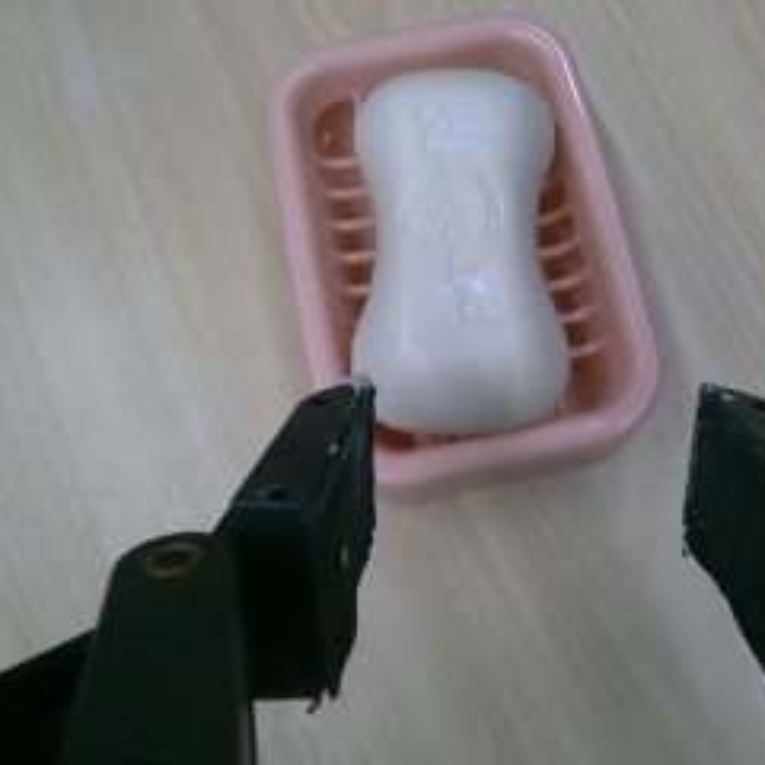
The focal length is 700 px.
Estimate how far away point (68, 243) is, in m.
0.21
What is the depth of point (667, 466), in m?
0.19
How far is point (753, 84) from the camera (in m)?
0.22
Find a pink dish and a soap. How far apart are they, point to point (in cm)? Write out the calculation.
Pink dish: pixel (619, 342), depth ≈ 17.8 cm
Soap: pixel (460, 253), depth ≈ 16.3 cm
Difference across the image ≈ 4.5 cm
Depth difference = 17.8 - 16.3 = 1.5 cm
Straight-line distance = sqrt(difference across the image^2 + depth difference^2) = sqrt(4.5^2 + 1.5^2) = 4.7 cm
